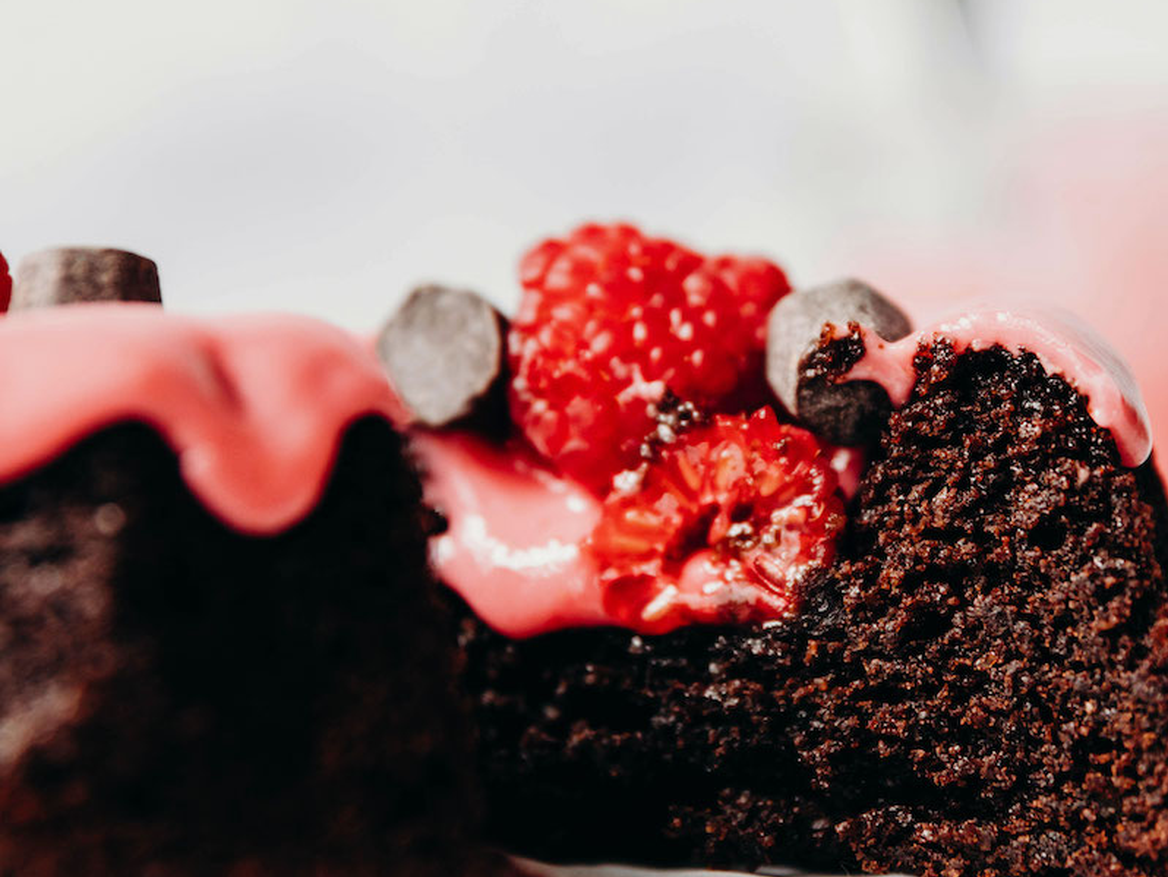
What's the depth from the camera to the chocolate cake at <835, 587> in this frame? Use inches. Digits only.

7.2

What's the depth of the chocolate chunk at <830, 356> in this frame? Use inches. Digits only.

7.2

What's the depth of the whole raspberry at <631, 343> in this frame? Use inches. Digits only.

7.2

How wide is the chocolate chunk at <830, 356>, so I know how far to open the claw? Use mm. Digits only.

10

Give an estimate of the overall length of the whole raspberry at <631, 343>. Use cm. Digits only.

2.1

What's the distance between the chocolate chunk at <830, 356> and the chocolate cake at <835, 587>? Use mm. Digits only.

16

